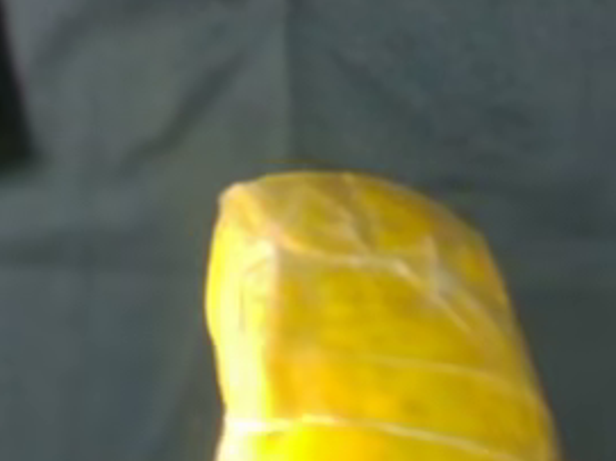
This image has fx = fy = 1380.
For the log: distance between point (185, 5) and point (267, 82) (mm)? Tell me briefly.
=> I'd say 33 millimetres.
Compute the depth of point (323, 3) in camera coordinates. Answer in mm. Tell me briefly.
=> The camera is 313 millimetres from point (323, 3).
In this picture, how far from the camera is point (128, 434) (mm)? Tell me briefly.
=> It's roughly 374 millimetres from the lens.
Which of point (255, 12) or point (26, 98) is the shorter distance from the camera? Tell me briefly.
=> Point (255, 12) is nearer the lens.
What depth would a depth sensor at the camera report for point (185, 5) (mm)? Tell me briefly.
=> The depth is 342 millimetres.
